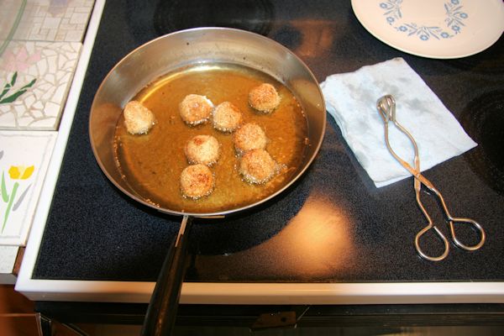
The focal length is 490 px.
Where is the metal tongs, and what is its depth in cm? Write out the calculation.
Location: (420, 181)
Edges: (380, 98), (465, 249)
Span in pixels = √((465 - 380)² + (249 - 98)²) = 173 px
Actual span ≈ 22.4 cm
Distance from the camera = focal length · actual span / span in pixels = 490 · 22.4 / 173 = 63.4 cm
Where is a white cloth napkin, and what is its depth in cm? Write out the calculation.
Location: (408, 113)
Edges: (324, 81), (455, 155)
Span in pixels = √((455 - 324)² + (155 - 81)²) = 150 px
Actual span ≈ 19.6 cm
Distance from the camera = focal length · actual span / span in pixels = 490 · 19.6 / 150 = 64.0 cm
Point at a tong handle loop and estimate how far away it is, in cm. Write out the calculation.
Location: (473, 226)
Edges: (449, 219), (482, 245)
Span in pixels = √((482 - 449)² + (245 - 219)²) = 42 px
Actual span ≈ 4.8 cm
Distance from the camera = focal length · actual span / span in pixels = 490 · 4.8 / 42 = 56.0 cm
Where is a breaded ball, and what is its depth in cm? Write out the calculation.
Location: (257, 166)
Edges: (239, 164), (277, 169)
Span in pixels = √((277 - 239)² + (169 - 164)²) = 38 px
Actual span ≈ 4.5 cm
Distance from the camera = focal length · actual span / span in pixels = 490 · 4.5 / 38 = 58.0 cm
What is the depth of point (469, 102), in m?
0.67
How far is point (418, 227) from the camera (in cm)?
56.6
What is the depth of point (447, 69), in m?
0.70
